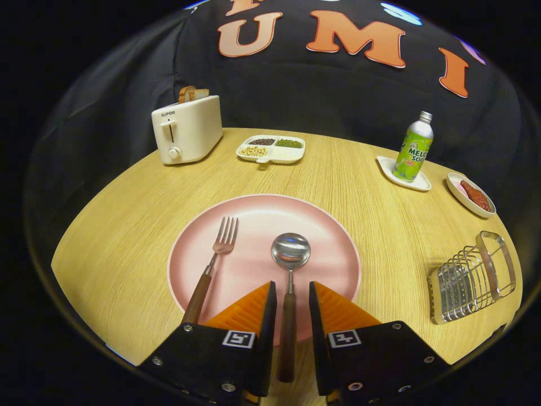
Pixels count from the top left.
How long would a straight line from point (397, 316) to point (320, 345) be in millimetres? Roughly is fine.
About 149 mm
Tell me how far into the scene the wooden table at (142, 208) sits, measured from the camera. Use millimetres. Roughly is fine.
About 269 mm
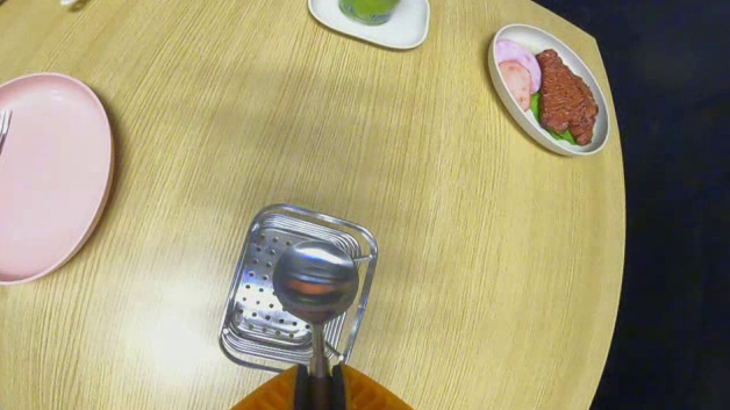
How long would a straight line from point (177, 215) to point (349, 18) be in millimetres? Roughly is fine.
About 283 mm
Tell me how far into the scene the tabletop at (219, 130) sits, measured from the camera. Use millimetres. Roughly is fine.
About 298 mm
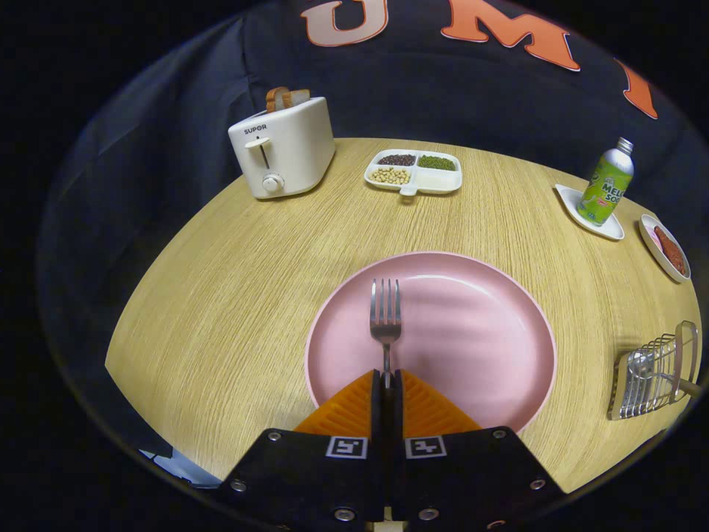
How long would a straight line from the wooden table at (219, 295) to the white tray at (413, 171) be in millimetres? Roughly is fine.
About 338 mm
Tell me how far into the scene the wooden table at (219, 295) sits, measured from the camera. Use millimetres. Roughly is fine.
About 248 mm
